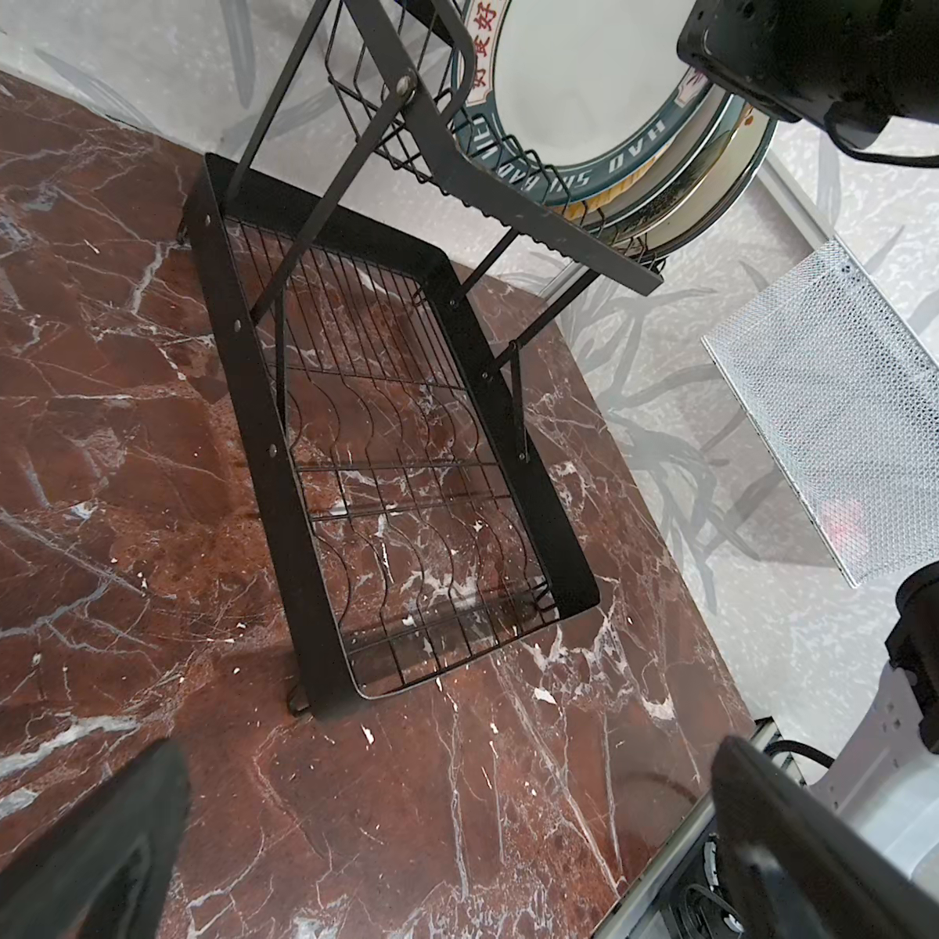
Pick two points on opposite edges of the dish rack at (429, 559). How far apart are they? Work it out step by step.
True size ≈ 33.6 cm
Opposite edges: (228, 382), (659, 279)
Size in pixels = √((659 - 228)² + (382 - 279)²) = 443 px
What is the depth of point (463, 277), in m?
0.778
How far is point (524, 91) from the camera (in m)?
0.375
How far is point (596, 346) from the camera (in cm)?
95.4
